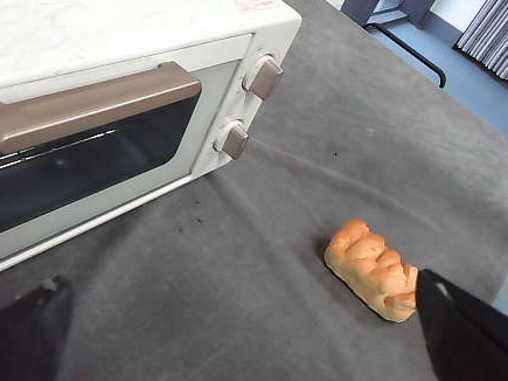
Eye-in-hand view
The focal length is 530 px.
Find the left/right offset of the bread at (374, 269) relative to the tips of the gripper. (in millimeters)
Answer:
Probably 122 millimeters to the right.
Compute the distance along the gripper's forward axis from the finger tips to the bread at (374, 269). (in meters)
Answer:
Estimated 0.335 meters.
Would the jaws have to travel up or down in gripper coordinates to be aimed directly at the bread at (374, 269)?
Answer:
Move down.
